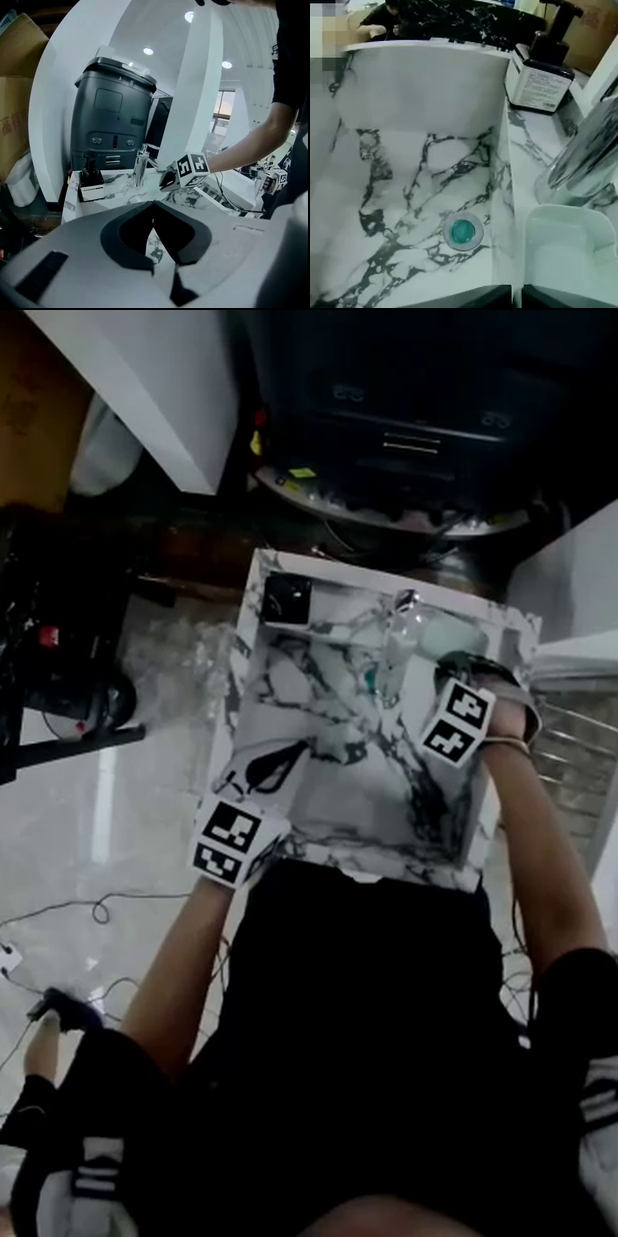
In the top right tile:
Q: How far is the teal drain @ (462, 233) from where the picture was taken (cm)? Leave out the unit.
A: 23.6
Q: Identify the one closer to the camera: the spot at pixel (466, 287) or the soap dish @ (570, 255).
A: soap dish @ (570, 255)
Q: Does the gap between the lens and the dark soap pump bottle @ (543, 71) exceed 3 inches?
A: yep
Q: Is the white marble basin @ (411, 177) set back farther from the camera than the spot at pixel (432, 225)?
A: yep
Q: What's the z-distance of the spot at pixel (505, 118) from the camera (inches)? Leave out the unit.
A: 8.5
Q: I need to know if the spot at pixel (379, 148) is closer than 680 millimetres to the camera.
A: yep
